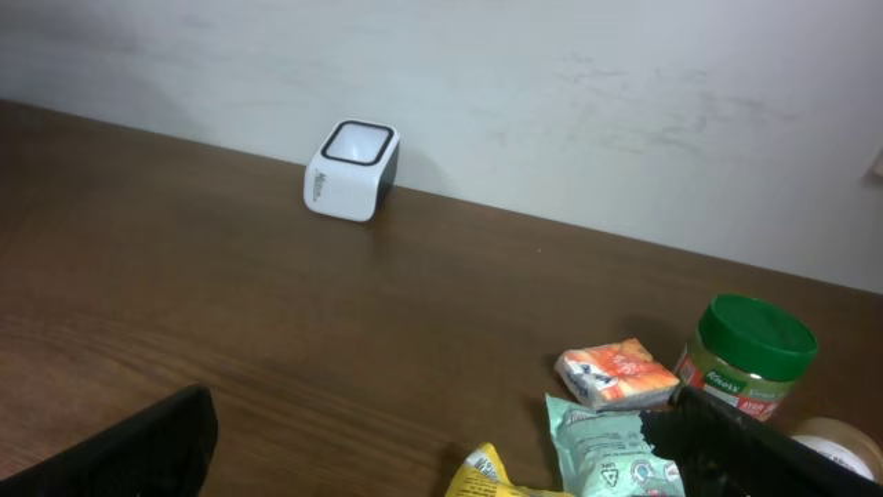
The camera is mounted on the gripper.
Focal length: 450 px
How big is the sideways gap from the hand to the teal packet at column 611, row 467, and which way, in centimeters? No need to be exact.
right 10 cm
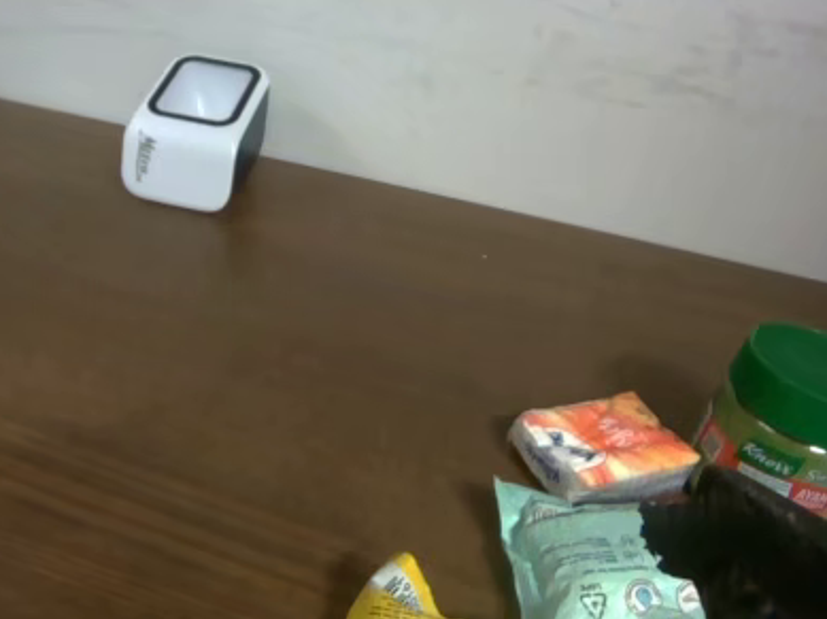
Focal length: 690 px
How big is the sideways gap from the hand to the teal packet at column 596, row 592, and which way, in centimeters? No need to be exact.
right 10 cm
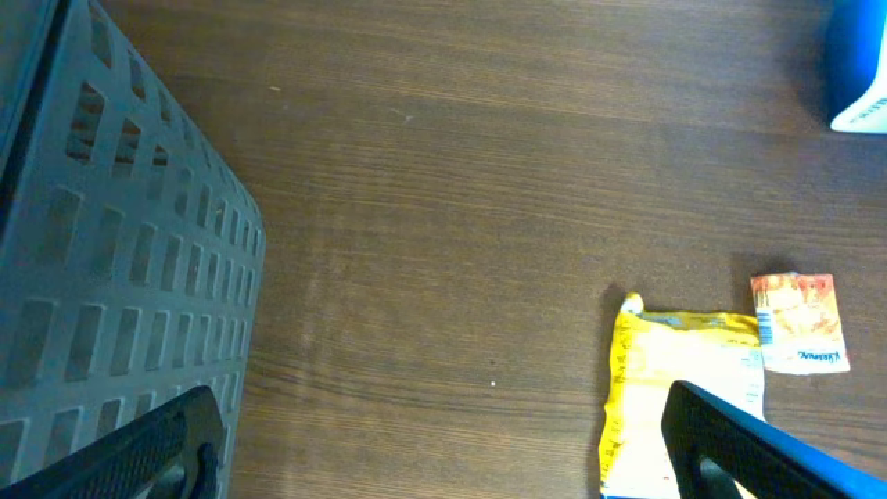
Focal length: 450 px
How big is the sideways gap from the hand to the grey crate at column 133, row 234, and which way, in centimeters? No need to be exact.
left 13 cm
